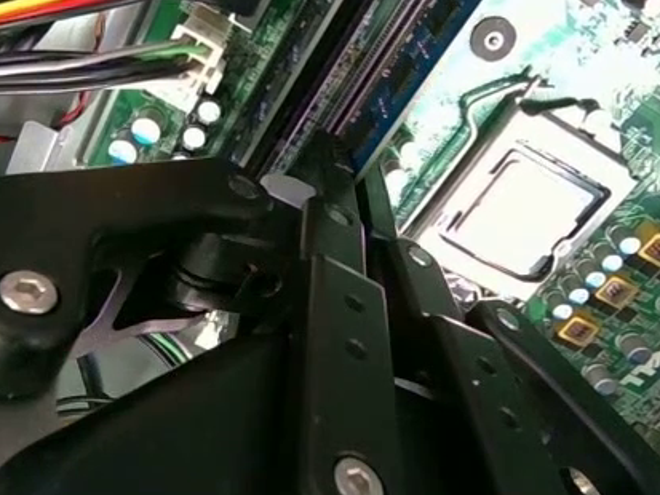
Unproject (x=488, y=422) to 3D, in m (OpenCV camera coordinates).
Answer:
(0.021, 0.024, 0.088)

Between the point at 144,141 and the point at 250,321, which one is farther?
the point at 144,141

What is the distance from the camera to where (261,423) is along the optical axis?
7.8 cm

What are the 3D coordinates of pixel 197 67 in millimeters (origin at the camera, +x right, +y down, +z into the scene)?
(-31, -42, 145)

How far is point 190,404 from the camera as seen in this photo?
76 mm

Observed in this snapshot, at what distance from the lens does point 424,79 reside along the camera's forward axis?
155 millimetres

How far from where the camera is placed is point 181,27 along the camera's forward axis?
140mm

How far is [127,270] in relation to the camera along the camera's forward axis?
0.327 feet

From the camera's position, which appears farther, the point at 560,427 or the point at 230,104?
the point at 230,104

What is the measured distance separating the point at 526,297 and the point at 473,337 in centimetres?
10.6

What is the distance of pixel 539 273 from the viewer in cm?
20.2

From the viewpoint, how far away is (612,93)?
176mm

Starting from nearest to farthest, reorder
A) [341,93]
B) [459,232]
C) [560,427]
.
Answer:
1. [560,427]
2. [341,93]
3. [459,232]

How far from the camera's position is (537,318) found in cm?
21.5

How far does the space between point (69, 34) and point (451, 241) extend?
126 mm

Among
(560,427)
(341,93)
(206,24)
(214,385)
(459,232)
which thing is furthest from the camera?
(459,232)

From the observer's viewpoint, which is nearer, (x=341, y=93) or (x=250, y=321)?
(x=250, y=321)

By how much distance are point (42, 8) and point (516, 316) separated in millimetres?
109

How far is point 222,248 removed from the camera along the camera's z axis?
109mm

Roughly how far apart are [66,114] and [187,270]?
99 millimetres

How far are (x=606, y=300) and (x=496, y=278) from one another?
0.04m

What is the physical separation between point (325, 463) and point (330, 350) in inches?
0.76

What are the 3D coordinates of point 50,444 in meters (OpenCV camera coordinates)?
(-0.029, 0.020, 0.064)
